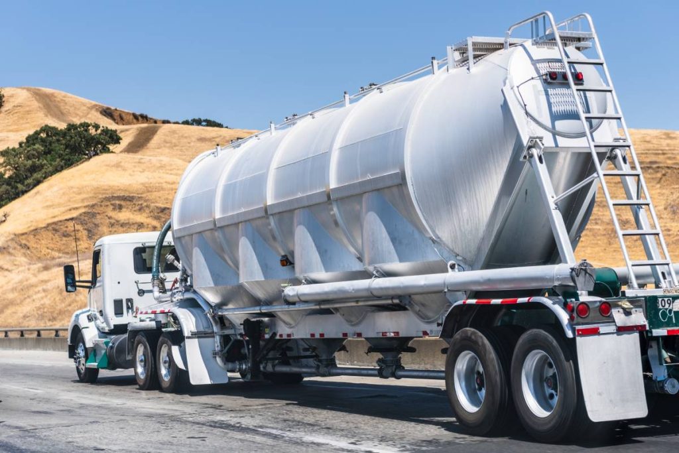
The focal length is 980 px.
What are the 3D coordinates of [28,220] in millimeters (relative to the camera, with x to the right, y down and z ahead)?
(-21583, -414, 68250)

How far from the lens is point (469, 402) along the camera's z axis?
31.2 ft

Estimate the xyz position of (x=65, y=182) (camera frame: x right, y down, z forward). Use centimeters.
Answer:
(-2115, -338, 7594)

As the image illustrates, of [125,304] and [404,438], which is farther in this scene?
[125,304]

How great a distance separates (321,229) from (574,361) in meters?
4.89

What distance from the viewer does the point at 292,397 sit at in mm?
14633

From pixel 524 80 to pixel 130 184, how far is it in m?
66.5

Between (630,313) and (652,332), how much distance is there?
0.34m

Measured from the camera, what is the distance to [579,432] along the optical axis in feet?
27.2

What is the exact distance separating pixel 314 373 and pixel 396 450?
514 centimetres

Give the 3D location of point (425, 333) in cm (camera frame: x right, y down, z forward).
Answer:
(93, 116, 1062)

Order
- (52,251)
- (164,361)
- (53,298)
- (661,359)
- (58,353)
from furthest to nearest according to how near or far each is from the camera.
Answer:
1. (52,251)
2. (53,298)
3. (58,353)
4. (164,361)
5. (661,359)

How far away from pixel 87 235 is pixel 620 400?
59.3 meters

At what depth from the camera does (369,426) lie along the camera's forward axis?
34.9ft

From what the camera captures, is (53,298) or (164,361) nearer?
(164,361)

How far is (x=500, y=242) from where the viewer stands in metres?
10.1

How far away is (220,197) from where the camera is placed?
15.2 metres

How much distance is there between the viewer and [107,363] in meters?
18.4

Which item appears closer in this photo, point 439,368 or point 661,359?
point 661,359

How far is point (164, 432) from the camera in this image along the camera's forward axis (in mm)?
10820

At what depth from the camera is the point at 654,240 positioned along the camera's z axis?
9523 millimetres

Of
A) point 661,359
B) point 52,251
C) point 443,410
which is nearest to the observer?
point 661,359

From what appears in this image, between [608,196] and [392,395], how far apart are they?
613cm
